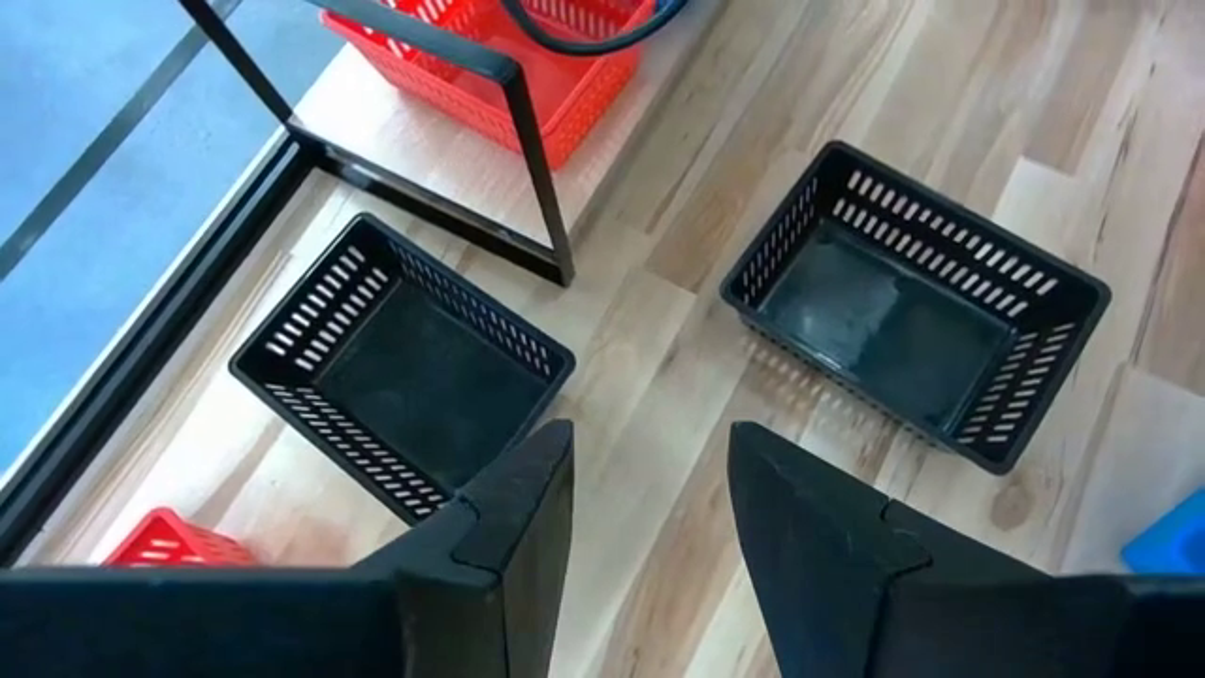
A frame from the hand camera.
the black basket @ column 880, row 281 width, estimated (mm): 112
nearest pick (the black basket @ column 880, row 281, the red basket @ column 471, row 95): red basket
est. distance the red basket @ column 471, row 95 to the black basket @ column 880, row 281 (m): 0.254
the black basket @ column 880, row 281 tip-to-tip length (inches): 6.2
